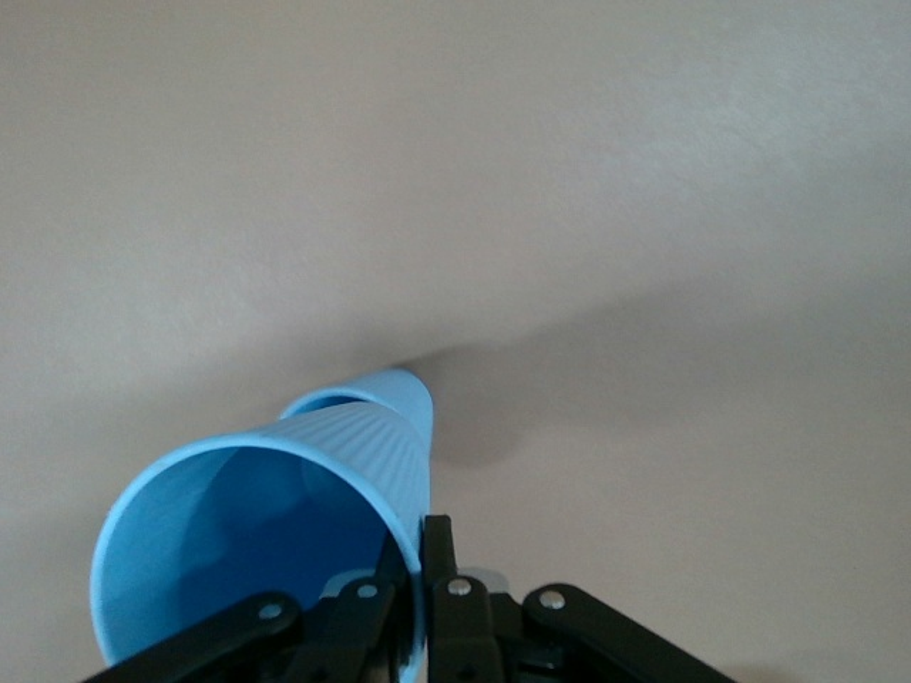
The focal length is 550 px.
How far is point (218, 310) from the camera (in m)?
0.375
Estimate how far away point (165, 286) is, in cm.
37.6
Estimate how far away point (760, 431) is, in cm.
35.1
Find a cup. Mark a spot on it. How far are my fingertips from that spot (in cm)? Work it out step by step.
Where the fingertips would meet: at (422, 544), depth ≈ 16.4 cm
Cup: at (289, 504), depth ≈ 21.6 cm
Ahead = object depth - fingertip depth = 21.6 - 16.4 = 5.2 cm
Right of the fingertips ≈ -5.6 cm
Down from the fingertips ≈ 0.4 cm
Distance = √(ahead² + right² + down²) = √(5.2² + (-5.6)² + 0.4²) = 7.7 cm
